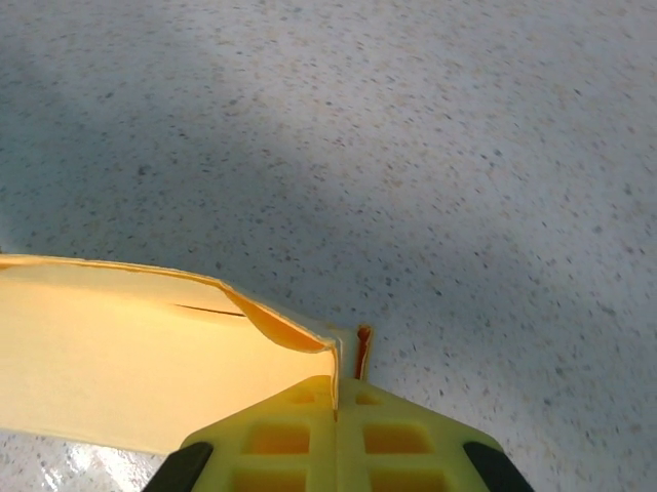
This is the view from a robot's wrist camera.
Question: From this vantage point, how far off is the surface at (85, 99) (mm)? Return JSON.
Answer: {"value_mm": 268}

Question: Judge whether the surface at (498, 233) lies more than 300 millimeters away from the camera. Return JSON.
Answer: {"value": false}

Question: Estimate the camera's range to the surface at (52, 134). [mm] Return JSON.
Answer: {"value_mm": 262}

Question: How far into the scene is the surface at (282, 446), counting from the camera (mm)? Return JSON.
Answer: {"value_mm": 72}

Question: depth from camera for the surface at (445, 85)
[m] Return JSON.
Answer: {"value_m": 0.260}

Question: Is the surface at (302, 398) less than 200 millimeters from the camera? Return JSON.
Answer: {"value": true}

